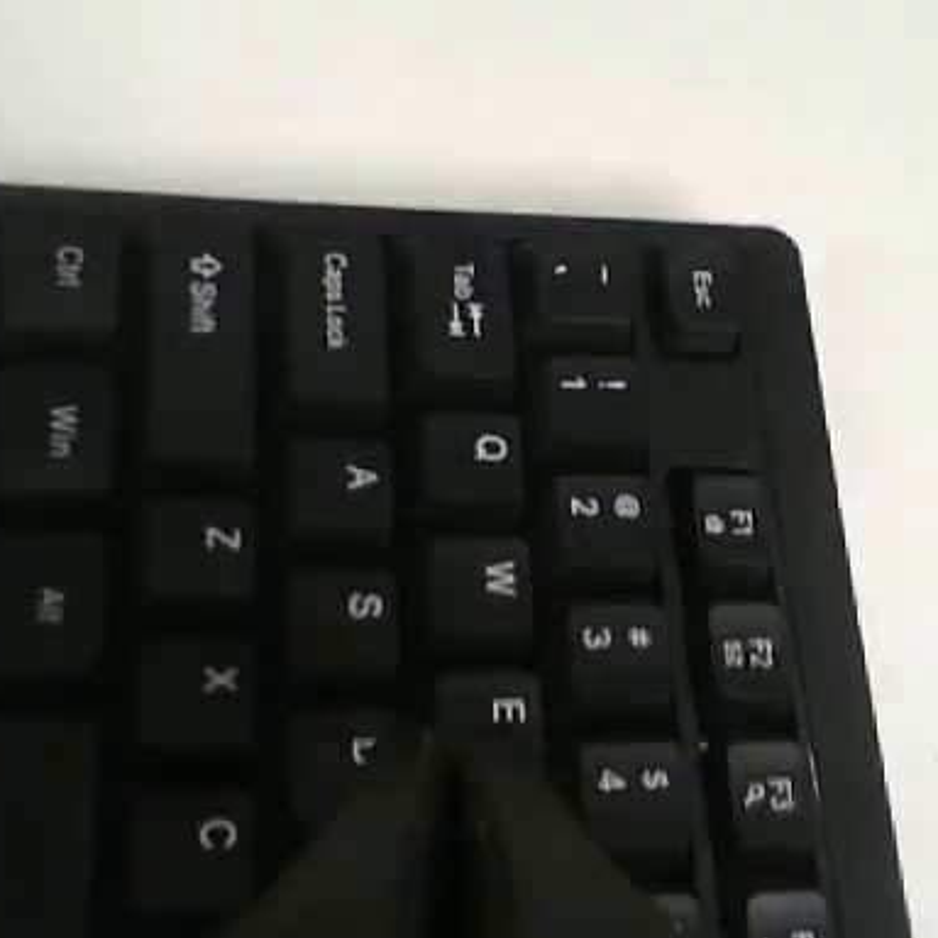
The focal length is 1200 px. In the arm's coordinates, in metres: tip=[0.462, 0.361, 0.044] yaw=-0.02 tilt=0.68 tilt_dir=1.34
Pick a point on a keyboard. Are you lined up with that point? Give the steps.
Keyboard: pixel (230, 489)
Going straight down, the gripper lands at: (374, 884)
Gap right in the image ≈ -0.024 m
Gap up in the image ≈ 0.051 m
Image right, in the arm's axes = (cos(yaw), sin(yaw)) = (cos(-0.02), sin(-0.02)) = (1.000, -0.020)
Image up, in the arm's axes = (-sin(yaw), cos(yaw)) = (0.020, 1.000)
Move = gap right * image right + gap up * image up = -0.024 * (1.000, -0.020) + 0.051 * (0.020, 1.000) = (-0.023, 0.051) m
New position = tip + move = (0.462, 0.361) + (-0.023, 0.051) = (0.439, 0.412) m
Length of the move = sqrt((-0.023)^2 + 0.051^2) = 0.056 m
Lined up (within 0.02 m)? 0.056 >= 0.02, so no
